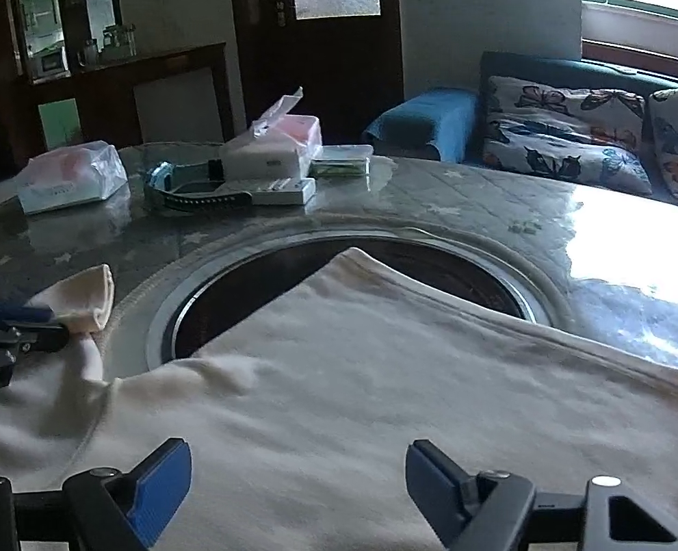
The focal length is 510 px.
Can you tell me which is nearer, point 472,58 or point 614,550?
point 614,550

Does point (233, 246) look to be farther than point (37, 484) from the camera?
Yes

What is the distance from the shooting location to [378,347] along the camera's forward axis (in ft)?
0.961

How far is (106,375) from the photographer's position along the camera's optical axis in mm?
283

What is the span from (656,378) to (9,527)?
29.1 cm

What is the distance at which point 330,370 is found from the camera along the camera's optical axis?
0.904 feet

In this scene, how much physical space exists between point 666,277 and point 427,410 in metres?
0.258

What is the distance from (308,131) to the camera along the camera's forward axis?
57.1 centimetres

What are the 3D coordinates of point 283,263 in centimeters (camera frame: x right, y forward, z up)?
(-4.3, 39.9, 1.0)

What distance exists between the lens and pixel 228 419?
24.3 centimetres

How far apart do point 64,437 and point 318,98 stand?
253.1 cm

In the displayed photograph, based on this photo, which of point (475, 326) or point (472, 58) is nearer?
point (475, 326)

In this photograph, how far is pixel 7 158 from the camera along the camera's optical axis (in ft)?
11.696

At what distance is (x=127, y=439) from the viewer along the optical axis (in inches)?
8.73

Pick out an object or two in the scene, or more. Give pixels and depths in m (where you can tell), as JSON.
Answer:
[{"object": "tissue box", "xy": [273, 145], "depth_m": 0.524}, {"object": "sleeve", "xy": [86, 297], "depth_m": 0.325}, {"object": "dark perforated band", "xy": [211, 200]}, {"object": "plastic-wrapped packet", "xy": [71, 180], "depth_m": 0.549}, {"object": "cream shirt", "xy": [366, 386], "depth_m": 0.263}, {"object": "small green pack", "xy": [338, 167], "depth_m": 0.572}]

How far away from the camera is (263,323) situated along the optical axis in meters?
0.313

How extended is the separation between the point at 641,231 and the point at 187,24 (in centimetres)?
264.1

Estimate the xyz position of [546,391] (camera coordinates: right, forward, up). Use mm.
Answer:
(110, 247, -59)
